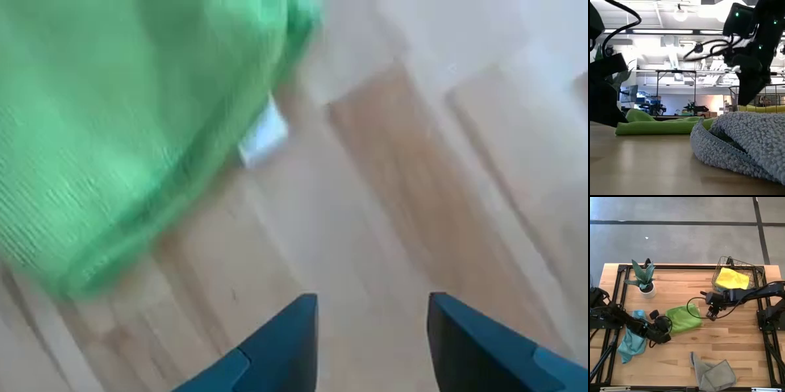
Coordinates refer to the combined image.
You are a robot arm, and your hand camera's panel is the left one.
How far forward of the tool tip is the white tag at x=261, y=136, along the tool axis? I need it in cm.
8.1
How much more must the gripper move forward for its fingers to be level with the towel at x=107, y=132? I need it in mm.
82
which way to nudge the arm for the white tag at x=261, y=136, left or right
left
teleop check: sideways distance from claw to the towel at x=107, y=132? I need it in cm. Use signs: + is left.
+10.4
